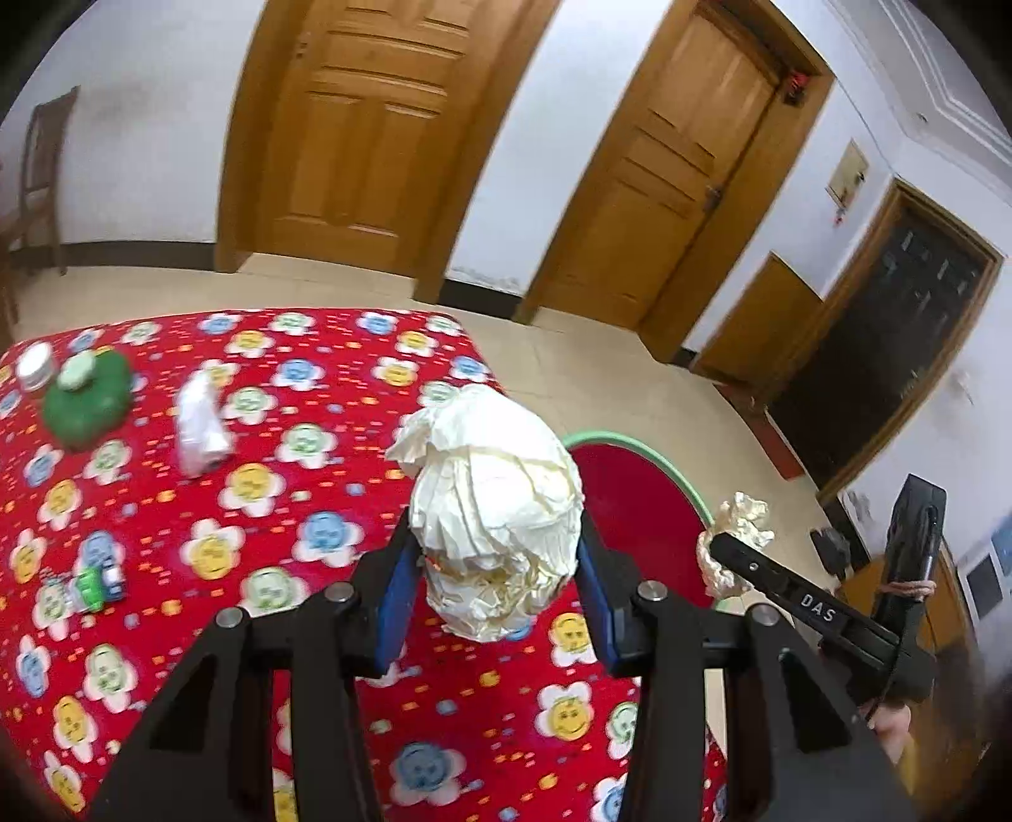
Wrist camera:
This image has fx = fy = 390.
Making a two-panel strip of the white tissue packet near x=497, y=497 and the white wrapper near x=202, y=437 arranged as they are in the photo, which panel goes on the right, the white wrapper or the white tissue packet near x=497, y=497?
The white tissue packet
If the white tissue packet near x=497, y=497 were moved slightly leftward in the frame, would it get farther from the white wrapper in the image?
No
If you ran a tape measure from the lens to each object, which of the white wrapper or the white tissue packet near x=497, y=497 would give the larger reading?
The white wrapper
